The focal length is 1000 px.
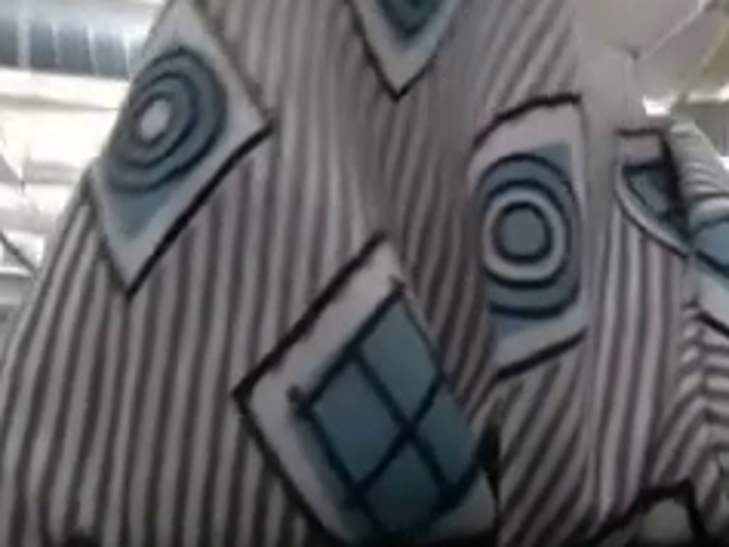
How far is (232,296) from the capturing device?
0.078m

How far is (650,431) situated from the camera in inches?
3.06

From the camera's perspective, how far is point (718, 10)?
13.565 ft

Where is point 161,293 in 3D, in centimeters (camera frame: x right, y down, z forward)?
(-1.6, 0.2, 7.9)

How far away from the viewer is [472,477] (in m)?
0.077

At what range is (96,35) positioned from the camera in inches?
152.26

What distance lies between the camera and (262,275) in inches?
3.10

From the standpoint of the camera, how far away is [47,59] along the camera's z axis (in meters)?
3.936

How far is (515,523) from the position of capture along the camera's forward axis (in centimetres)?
7.7

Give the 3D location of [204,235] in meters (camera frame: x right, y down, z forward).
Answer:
(-0.012, -0.003, 0.079)

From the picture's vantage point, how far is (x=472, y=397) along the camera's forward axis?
7.9 cm
